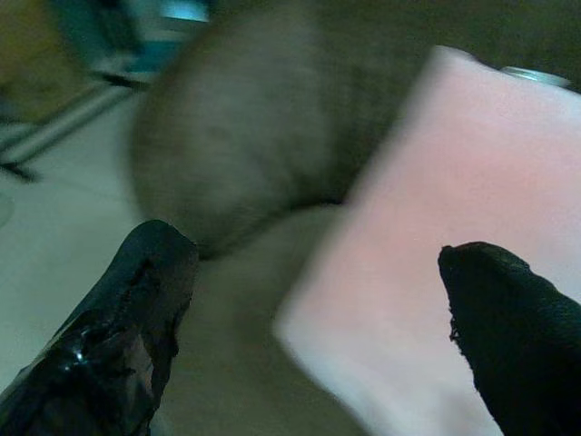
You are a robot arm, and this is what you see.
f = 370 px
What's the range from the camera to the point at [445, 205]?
That's 29.8cm.
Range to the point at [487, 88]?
About 29.8cm.
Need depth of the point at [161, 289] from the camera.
Roughly 7.4cm from the viewpoint.
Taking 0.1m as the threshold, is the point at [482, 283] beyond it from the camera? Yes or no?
no
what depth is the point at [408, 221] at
The depth is 31.2cm.
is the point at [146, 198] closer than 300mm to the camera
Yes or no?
no
